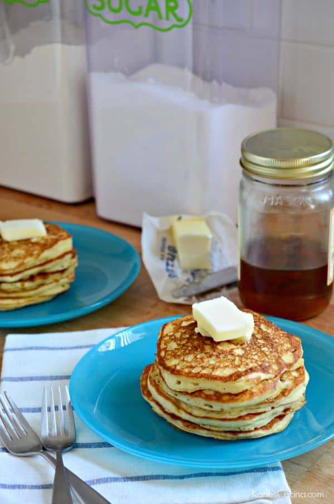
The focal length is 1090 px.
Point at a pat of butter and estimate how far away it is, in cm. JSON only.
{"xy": [222, 320], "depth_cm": 73.2}
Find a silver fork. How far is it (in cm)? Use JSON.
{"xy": [58, 440], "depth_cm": 72.6}
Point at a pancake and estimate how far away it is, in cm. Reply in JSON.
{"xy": [234, 402], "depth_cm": 69.5}
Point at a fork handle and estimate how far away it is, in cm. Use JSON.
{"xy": [78, 485], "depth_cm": 68.1}
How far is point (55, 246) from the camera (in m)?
0.914
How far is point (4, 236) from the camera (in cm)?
92.8
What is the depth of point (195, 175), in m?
0.999
